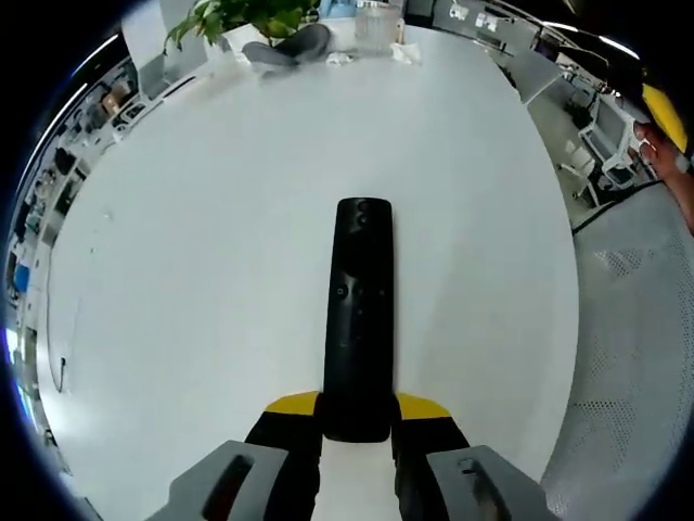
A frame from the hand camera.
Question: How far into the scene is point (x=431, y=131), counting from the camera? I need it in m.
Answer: 0.197 m.

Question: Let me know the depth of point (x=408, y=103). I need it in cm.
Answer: 21.8 cm.

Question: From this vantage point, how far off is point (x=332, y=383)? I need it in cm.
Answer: 10.6 cm.

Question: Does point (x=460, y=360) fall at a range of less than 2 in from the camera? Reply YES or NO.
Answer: NO.

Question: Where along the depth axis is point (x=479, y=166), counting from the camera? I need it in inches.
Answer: 7.2 in.

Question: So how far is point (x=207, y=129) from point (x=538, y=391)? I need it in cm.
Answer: 45.8 cm.

